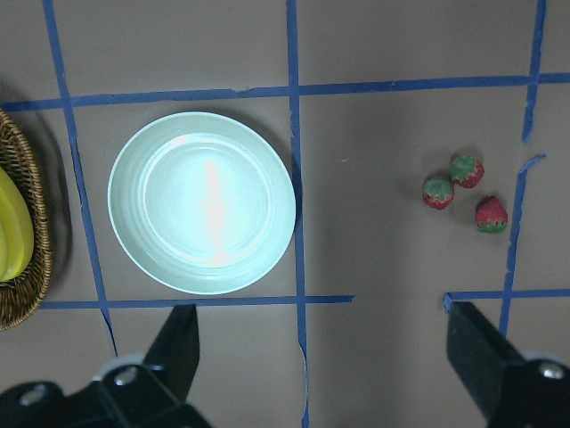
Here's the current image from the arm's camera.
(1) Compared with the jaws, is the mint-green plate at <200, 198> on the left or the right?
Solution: left
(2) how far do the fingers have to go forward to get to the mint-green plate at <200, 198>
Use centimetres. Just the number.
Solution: 29.8
